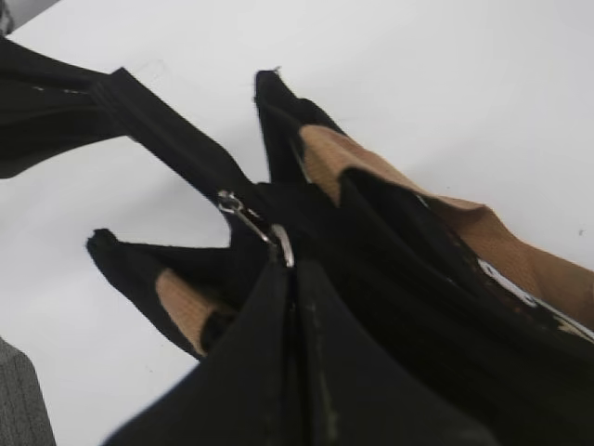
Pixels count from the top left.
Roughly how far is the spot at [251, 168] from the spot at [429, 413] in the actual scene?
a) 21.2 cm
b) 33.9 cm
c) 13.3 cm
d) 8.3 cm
b)
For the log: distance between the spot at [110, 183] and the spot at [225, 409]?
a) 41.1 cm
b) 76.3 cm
a)
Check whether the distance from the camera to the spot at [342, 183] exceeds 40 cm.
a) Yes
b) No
b)
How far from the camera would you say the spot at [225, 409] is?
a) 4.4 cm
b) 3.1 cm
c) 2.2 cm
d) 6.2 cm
d)
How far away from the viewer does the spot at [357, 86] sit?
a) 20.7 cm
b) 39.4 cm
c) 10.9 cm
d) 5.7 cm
b)
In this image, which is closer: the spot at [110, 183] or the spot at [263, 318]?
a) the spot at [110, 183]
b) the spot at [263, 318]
b)
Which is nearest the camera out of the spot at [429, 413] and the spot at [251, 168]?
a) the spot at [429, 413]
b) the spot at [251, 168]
a)
